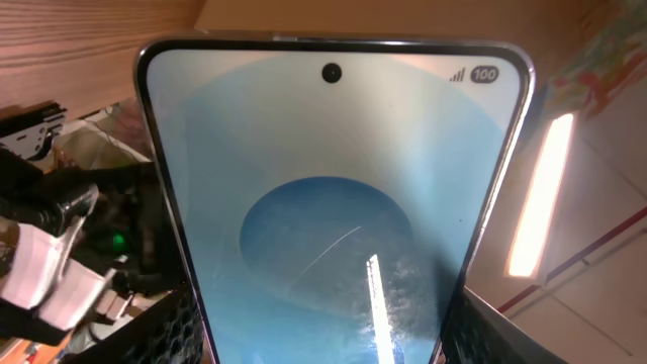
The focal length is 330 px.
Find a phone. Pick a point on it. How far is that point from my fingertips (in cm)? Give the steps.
Where the fingertips would meet: at (321, 299), depth ≈ 9.5 cm
Phone: at (334, 142), depth ≈ 6.7 cm
Ahead = object depth - fingertip depth = 6.7 - 9.5 = -2.8 cm
Right of the fingertips ≈ 0.3 cm
Down from the fingertips ≈ -4.2 cm
Straight-line distance = √(ahead² + right² + down²) = √((-2.8)² + 0.3² + (-4.2)²) = 5.1 cm
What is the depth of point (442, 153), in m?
0.068
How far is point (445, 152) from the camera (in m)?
0.068
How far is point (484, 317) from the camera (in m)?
0.070
